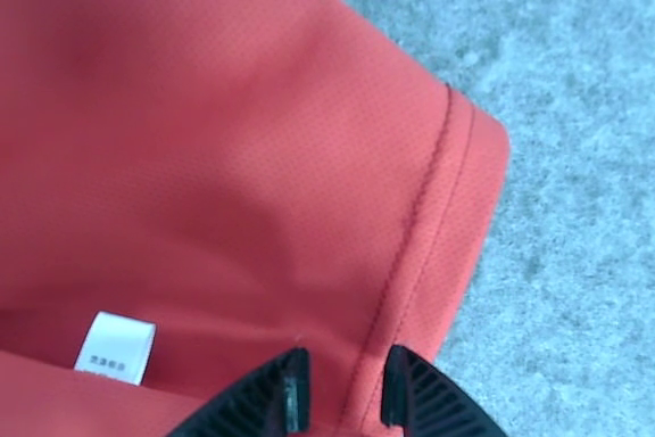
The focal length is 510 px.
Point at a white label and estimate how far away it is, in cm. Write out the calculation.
Location: (115, 346)
Edges: (84, 339), (149, 355)
Apparent span = √((149 − 84)² + (355 − 339)²) = 67 px
Physical span ≈ 1.7 cm
Distance from the camera = focal length × physical span / apparent span = 510 × 1.7 / 67 = 12.9 cm
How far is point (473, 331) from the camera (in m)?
0.155
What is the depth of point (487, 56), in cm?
14.3
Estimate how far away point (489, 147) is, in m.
0.129
